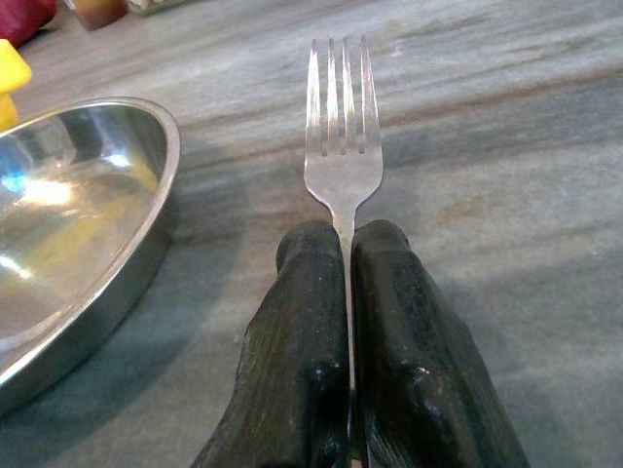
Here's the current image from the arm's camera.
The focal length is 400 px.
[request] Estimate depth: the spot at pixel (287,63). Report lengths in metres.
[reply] about 0.227 m
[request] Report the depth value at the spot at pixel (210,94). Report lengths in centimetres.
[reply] about 22.7 cm
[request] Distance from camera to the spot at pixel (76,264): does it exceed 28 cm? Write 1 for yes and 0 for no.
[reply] 0
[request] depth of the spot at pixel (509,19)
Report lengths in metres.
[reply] about 0.191 m
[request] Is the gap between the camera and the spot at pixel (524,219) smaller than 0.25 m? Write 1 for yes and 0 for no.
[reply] 1
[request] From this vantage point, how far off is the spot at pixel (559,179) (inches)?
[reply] about 4.6 in
